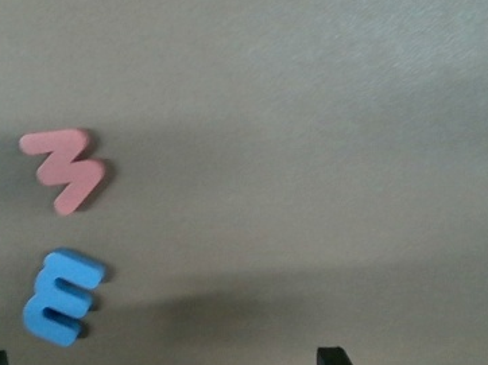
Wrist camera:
- length the blue letter seen at 59,296 please
Use a full sentence.
- The estimate for the length of the blue letter seen at 59,296 is 1.5 in.
- How wide should I open the fingers to get around the blue letter seen at 59,296? Use a full sentence.
- A gripper closing on the blue letter seen at 59,296 needs an opening of about 1.0 in.
- I need the actual distance from the blue letter seen at 59,296 to the red letter seen at 68,170, not the on-screen one. Use a full sentence.
- Going straight from the blue letter seen at 59,296 to the red letter seen at 68,170 covers 2.1 in.
- In this picture, how far from the camera is the red letter seen at 68,170? Use a full sentence.
- The red letter seen at 68,170 has a depth from the camera of 8.2 in.
